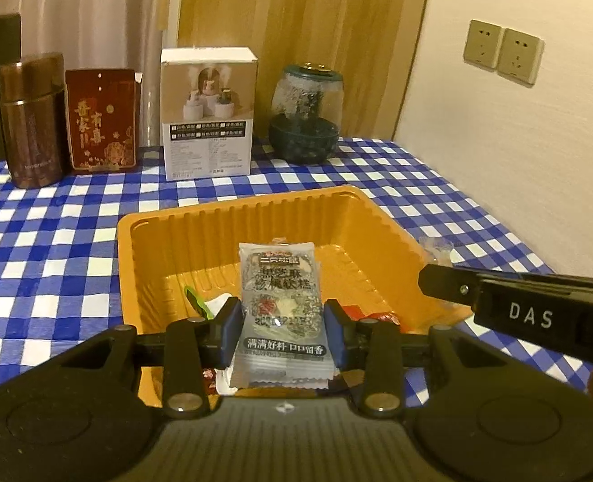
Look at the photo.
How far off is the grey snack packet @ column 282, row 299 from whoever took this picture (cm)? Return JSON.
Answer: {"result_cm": 15.2}
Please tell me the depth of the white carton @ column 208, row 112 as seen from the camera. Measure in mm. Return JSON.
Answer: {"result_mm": 435}
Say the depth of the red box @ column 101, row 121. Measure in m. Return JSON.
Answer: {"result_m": 0.408}
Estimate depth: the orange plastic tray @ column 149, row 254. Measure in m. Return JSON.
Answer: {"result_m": 0.309}
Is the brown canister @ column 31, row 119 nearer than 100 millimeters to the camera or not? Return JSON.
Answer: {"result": false}
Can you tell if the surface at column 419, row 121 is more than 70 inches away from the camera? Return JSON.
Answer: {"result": false}
